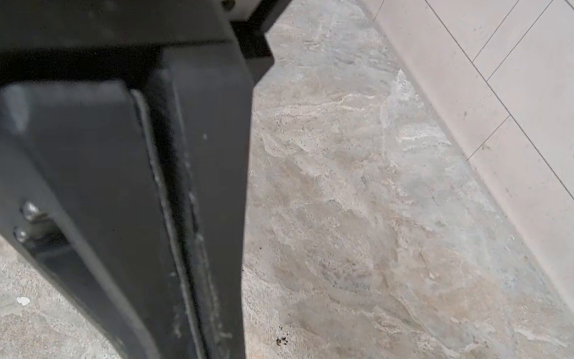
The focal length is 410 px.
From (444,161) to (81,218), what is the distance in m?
0.599

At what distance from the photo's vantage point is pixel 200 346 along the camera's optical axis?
3.29 inches

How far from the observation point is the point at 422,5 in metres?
0.715

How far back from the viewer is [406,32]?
0.745 m

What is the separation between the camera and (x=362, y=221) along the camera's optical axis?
1.603 ft

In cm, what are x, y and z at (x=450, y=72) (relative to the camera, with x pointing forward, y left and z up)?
(67.8, -25.6, 14.7)

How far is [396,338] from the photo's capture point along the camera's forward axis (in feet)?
1.332

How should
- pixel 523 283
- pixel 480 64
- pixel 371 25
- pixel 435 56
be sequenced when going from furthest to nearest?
pixel 371 25 > pixel 435 56 > pixel 480 64 > pixel 523 283

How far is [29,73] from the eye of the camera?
2.75 inches

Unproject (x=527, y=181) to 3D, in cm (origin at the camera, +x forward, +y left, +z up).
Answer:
(58.1, -33.8, -0.6)

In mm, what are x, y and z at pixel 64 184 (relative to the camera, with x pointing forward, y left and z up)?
(68, 36, -1)

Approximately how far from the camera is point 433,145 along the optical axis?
620mm

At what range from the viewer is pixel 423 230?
51.1cm

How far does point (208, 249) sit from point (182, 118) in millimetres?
24

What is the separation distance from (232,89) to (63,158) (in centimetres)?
3.5

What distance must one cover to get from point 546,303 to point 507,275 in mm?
62

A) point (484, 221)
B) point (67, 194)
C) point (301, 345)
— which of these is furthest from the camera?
point (484, 221)

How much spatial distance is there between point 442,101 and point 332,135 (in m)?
0.236

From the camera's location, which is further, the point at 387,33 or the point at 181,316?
the point at 387,33

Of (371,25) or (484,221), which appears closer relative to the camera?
(484,221)

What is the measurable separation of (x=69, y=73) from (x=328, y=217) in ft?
1.361

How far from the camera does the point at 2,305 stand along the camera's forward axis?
1.038ft

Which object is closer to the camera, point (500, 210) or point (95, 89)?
point (95, 89)
